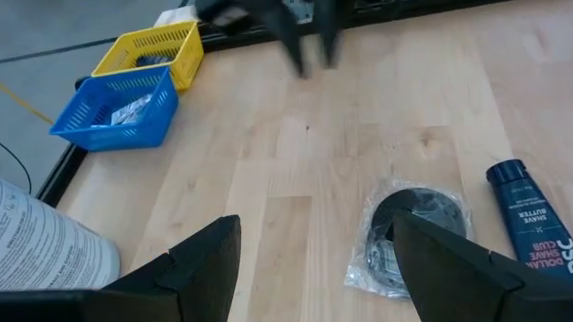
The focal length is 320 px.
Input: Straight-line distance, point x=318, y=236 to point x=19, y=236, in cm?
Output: 24.4 cm
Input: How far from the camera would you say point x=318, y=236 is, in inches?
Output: 12.0 in
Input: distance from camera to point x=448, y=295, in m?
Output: 0.075 m
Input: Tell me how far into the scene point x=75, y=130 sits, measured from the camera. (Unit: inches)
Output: 17.0 in
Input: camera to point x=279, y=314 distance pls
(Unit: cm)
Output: 27.2 cm
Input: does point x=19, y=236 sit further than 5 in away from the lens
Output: Yes
